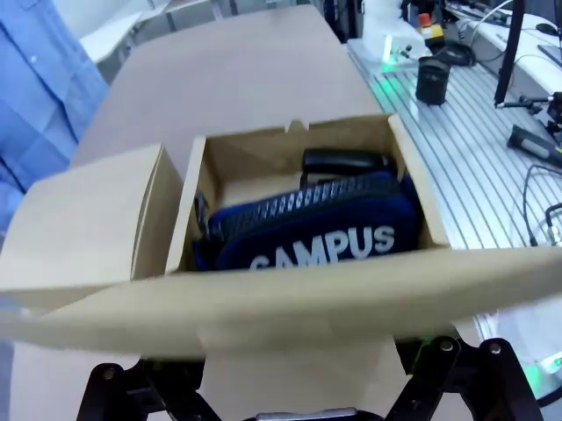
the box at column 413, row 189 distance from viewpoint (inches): 11.4
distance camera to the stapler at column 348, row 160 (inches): 14.1
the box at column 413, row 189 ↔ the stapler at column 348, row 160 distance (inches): 3.7
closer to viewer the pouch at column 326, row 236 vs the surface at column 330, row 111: pouch at column 326, row 236
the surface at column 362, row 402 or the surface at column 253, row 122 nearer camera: surface at column 362, row 402
